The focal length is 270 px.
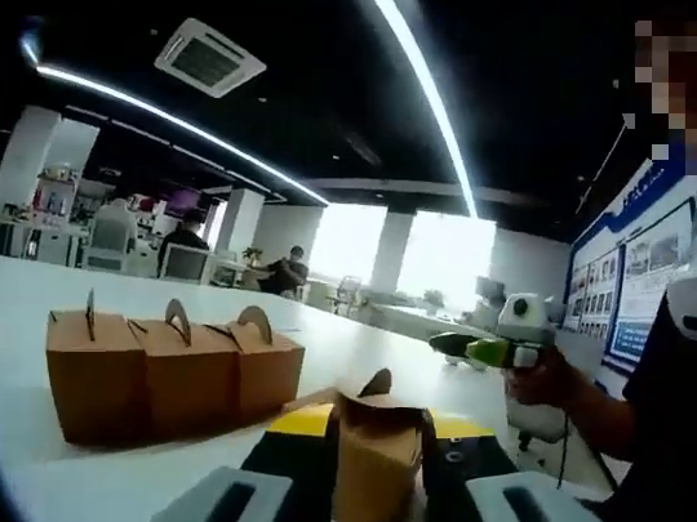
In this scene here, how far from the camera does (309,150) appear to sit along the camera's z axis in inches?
145.76

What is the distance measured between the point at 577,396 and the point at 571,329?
11.163 ft

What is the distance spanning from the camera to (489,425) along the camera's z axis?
1.063 feet

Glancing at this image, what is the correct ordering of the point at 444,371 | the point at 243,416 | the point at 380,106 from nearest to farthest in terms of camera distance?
the point at 243,416
the point at 444,371
the point at 380,106

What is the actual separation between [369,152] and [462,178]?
49.98 inches

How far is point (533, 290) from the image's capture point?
3.50 m

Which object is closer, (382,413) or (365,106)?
(382,413)

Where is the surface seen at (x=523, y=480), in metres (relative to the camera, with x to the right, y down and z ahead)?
(0.044, 0.056, 0.042)

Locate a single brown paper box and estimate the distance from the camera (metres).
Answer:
(377, 469), 0.122 metres

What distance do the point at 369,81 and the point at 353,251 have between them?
3363mm

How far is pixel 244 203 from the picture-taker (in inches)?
219.09

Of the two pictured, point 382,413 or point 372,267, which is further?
point 372,267

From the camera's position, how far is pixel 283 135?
3.35 m

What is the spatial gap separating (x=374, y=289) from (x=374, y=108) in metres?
3.09

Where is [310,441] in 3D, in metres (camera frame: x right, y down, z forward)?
(-0.014, 0.057, 0.073)

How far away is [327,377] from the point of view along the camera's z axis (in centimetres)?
44.1

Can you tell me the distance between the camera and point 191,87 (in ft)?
7.22

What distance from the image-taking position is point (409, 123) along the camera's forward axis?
2599mm

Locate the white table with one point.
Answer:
[94, 482]
